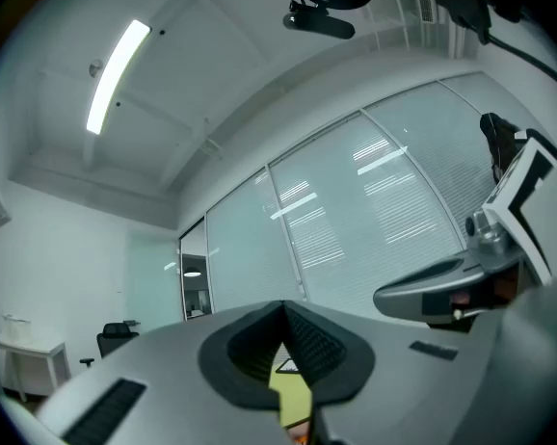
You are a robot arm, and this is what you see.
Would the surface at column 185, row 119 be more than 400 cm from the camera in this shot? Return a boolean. false
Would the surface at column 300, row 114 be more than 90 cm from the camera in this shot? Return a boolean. true
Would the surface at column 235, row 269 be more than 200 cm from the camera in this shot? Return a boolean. false
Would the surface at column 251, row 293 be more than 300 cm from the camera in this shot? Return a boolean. false
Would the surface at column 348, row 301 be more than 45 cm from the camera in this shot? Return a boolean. true
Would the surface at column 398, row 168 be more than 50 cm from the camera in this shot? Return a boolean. true
